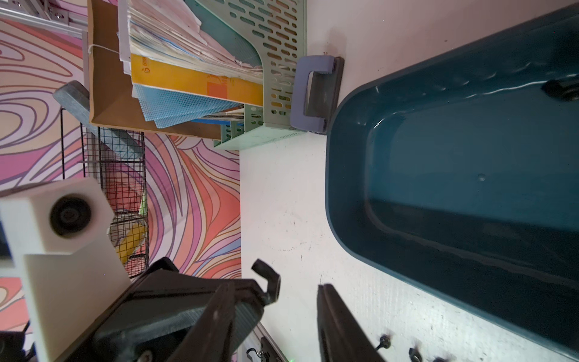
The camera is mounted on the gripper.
Input: Moving the black wing nut near (271, 279) and the purple hole punch near (316, 94) only sideways so that one eclipses the other as seen from the camera, which does the eclipsing, the black wing nut near (271, 279) or the purple hole punch near (316, 94)?
Output: the black wing nut
Input: To get the purple hole punch near (316, 94) closer to the gripper, should someone slide it left or right in the camera image?
Output: left
Input: If the photo is trimmed a little at a time from the bottom, which of the black wing nut near (271, 279) or the purple hole punch near (316, 94) gets cut off first?
Output: the black wing nut
